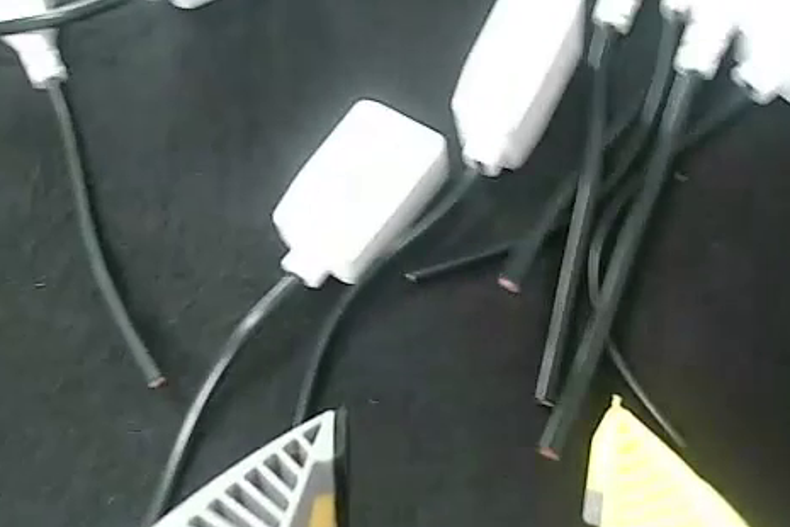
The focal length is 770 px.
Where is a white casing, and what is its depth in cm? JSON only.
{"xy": [529, 46], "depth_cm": 20.6}
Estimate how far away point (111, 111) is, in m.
0.24
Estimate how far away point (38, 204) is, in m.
0.23
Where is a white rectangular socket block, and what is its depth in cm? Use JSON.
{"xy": [374, 174], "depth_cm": 20.2}
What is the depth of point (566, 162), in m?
0.22
